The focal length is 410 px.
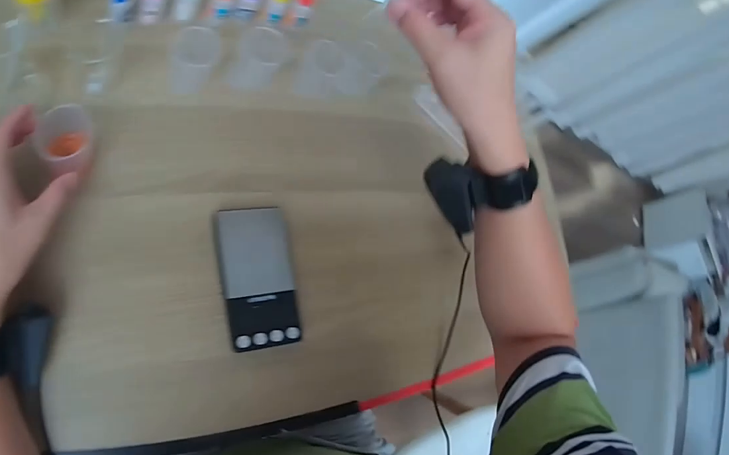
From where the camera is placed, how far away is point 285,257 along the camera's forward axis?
402 millimetres

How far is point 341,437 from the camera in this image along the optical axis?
1.548 feet

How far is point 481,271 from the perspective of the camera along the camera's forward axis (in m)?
0.39

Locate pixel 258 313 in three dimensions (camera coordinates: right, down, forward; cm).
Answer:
(-10.1, 8.2, 37.5)

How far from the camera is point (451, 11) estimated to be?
0.31 m

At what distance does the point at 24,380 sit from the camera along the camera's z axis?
8.74 inches

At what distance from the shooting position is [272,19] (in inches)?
18.06

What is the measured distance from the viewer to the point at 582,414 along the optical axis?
272 millimetres

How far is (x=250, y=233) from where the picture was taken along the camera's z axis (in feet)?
1.28

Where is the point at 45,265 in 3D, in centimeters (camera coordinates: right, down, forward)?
(-24.3, 2.8, 24.1)

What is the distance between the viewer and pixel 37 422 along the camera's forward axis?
0.774ft

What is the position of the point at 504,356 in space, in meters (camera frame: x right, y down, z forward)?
(0.152, 0.136, 0.403)
